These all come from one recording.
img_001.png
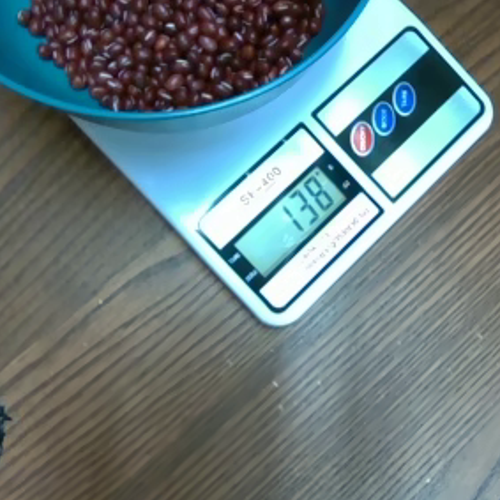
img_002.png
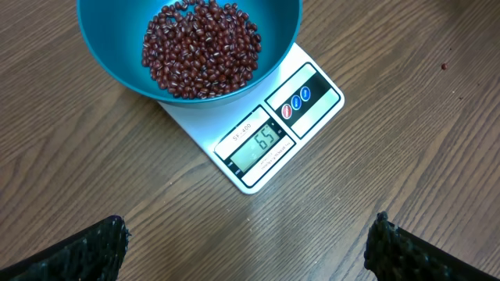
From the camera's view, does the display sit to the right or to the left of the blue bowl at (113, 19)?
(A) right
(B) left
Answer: (A) right
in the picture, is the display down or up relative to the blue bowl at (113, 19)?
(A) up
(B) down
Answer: (B) down
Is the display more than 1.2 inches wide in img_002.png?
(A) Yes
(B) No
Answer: (B) No
